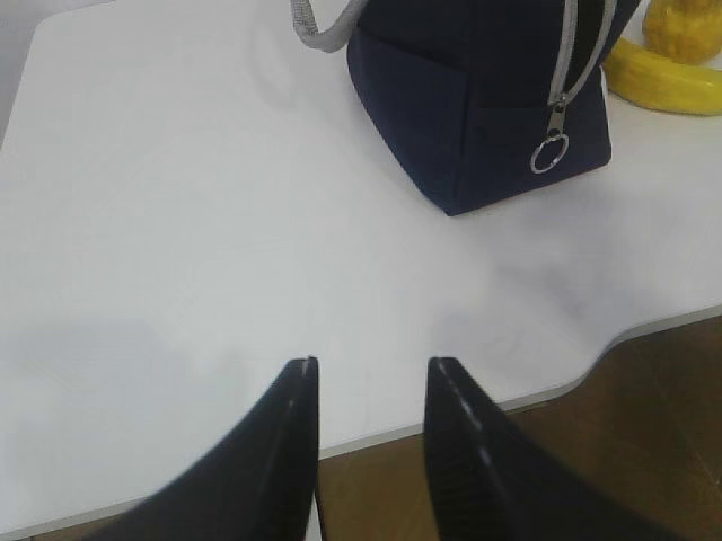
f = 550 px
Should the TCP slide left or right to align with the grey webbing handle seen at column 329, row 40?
Measured against the claw, the grey webbing handle seen at column 329, row 40 lies left.

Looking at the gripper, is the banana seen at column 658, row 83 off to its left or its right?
Aligning the TCP with the banana seen at column 658, row 83 requires a shift to the right.

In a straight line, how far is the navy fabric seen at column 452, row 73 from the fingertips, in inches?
The navy fabric seen at column 452, row 73 sits 10.6 in from the gripper's fingertips.

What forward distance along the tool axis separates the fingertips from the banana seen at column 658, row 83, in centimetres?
Counting only the direction the gripper points, the banana seen at column 658, row 83 is ahead of the jaw tips by 36.8 cm.

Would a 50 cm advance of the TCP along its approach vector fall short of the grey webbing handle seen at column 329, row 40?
no

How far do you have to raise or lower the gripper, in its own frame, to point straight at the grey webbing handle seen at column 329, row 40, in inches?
In the tool frame, the vertical correction needed to align with the grey webbing handle seen at column 329, row 40 is 2.8 in up.

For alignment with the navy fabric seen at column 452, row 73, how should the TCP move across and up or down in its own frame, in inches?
The sideways and vertical offset from the gripper's axis to the navy fabric seen at column 452, row 73 is 2.1 in right and 2.1 in up.

